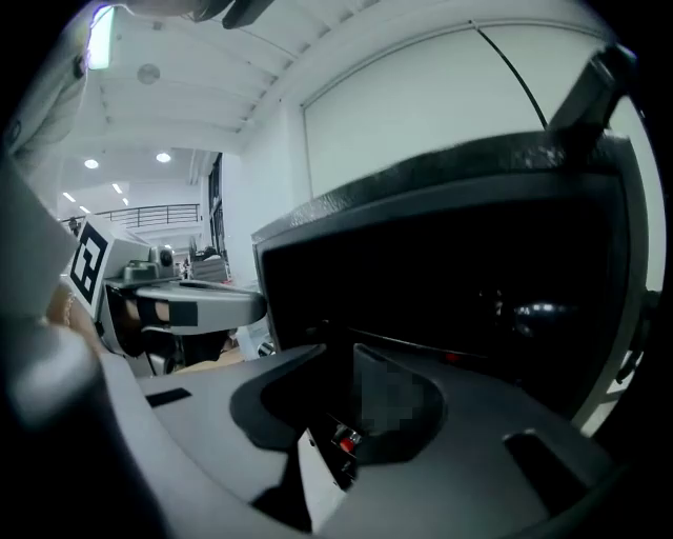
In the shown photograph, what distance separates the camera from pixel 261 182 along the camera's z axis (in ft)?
5.131

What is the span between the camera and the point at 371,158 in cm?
97.3

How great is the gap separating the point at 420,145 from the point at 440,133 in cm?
14.5

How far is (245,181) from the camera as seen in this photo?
1827 millimetres

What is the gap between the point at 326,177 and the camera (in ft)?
4.089

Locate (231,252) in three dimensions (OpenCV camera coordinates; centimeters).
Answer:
(-194.9, -30.3, 255.8)

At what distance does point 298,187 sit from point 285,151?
397 mm

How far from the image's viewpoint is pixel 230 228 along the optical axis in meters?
2.415

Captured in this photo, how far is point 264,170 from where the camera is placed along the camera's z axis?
1.492m

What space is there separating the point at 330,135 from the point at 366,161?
1.573 ft

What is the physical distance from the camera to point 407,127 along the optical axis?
771mm

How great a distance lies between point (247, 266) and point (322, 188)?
1596mm

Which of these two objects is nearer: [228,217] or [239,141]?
[239,141]

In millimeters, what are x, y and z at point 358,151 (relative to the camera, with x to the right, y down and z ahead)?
(137, -873, 1020)

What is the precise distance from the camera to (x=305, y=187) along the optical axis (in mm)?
1339

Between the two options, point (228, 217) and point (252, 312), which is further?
point (228, 217)
